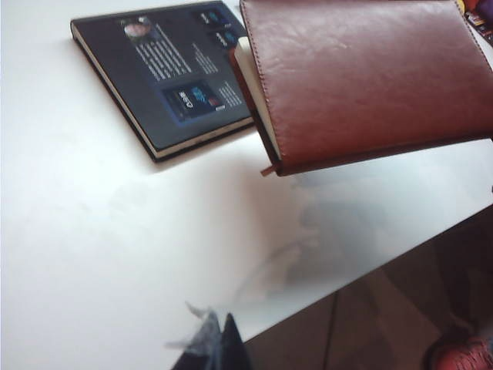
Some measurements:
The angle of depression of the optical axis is 55 degrees.
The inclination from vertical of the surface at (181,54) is 90 degrees.
